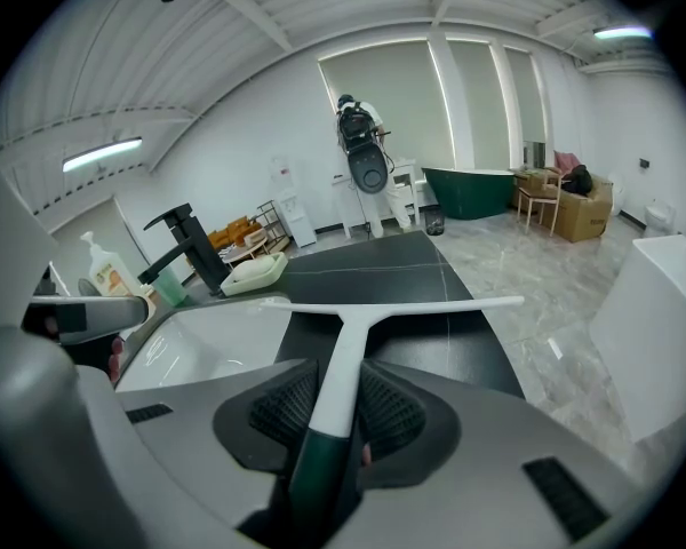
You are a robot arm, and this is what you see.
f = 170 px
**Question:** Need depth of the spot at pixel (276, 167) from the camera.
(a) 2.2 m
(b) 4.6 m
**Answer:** a

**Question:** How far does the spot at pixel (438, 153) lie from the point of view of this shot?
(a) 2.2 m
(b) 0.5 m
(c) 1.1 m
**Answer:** a

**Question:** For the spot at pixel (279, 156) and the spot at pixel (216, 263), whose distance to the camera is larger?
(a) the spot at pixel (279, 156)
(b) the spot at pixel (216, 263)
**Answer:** a

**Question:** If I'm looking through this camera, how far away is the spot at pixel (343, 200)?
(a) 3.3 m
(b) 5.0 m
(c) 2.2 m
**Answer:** c

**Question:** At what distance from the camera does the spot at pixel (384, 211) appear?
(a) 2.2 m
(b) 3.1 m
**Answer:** a

